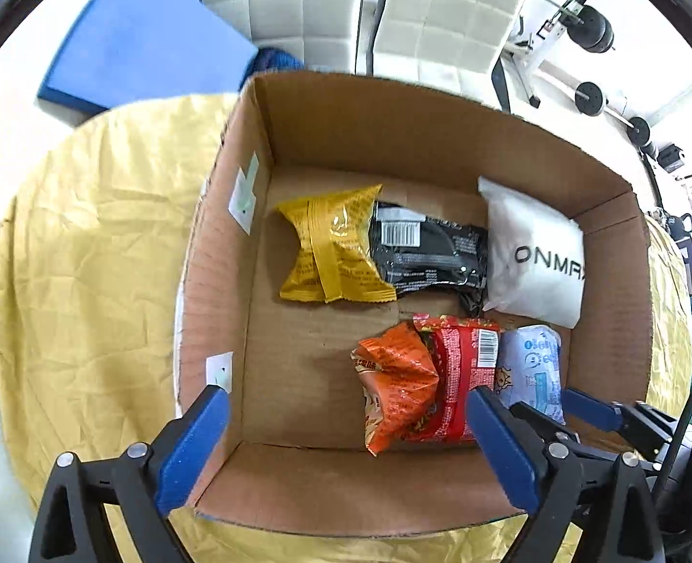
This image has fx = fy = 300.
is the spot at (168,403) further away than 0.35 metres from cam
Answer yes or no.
No
